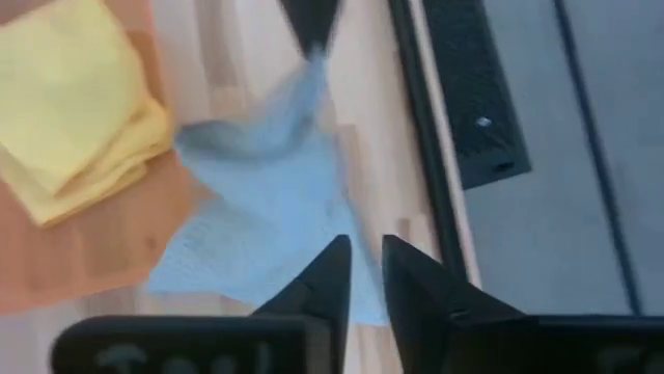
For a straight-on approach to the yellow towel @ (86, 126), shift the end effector 22.6 cm to the left and 0.5 cm up.
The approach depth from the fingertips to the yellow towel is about 19.4 cm.
